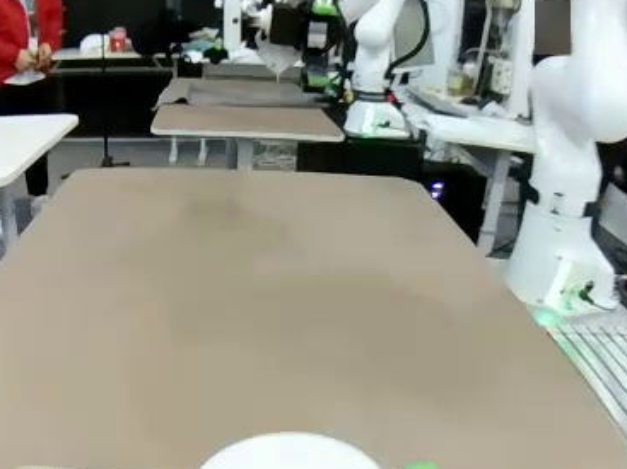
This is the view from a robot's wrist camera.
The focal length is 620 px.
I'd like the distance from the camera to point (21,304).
21.7in
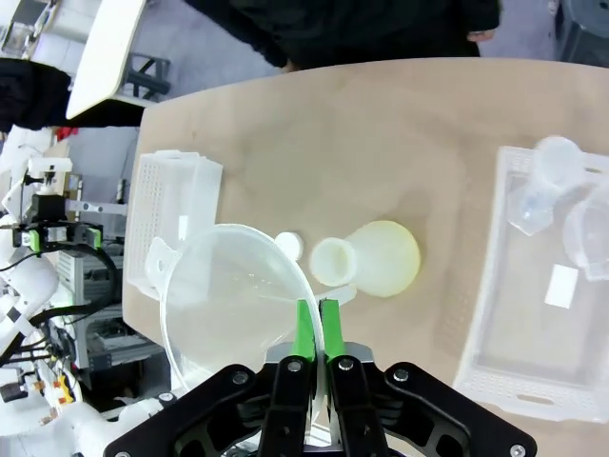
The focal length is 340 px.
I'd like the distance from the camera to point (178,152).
24.0in
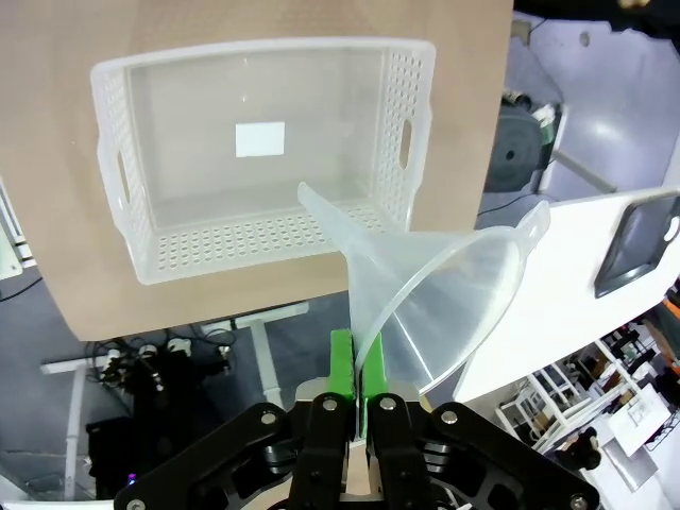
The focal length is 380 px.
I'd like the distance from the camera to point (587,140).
69.6in
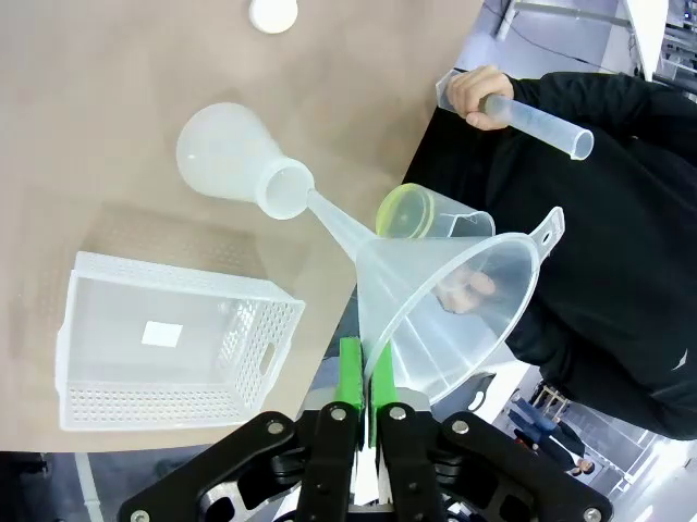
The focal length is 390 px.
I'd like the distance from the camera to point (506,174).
21.5in
